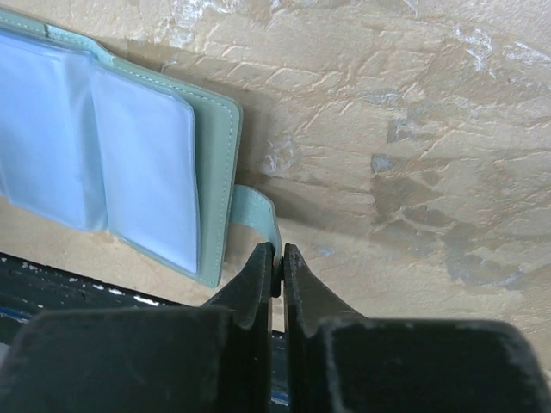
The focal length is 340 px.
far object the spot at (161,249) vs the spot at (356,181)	The spot at (161,249)
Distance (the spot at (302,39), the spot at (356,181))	61 mm
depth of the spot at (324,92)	132 mm
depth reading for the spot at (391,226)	155 mm
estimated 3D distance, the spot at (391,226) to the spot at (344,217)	21 mm
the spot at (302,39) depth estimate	124 mm
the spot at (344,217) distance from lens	158 mm
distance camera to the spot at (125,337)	32 mm
